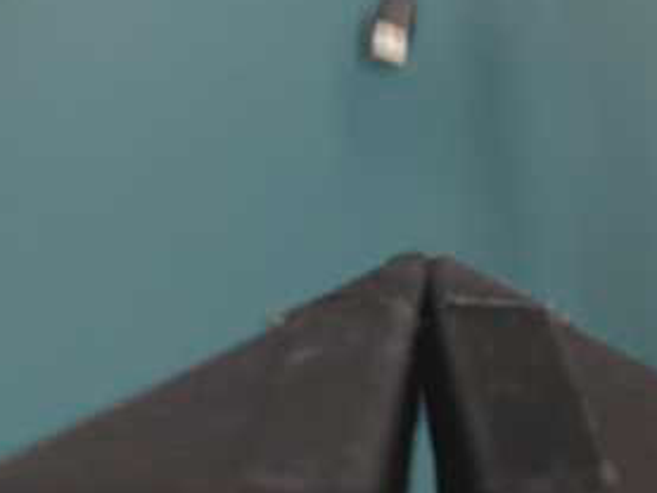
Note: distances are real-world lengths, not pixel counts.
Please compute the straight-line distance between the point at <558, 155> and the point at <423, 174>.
approximately 0.046 m
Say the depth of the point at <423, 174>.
approximately 0.483 m
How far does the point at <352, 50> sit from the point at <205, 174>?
approximately 0.076 m
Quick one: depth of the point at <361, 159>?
approximately 0.486 m
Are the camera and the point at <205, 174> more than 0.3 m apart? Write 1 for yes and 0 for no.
1
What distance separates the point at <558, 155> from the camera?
approximately 0.491 m
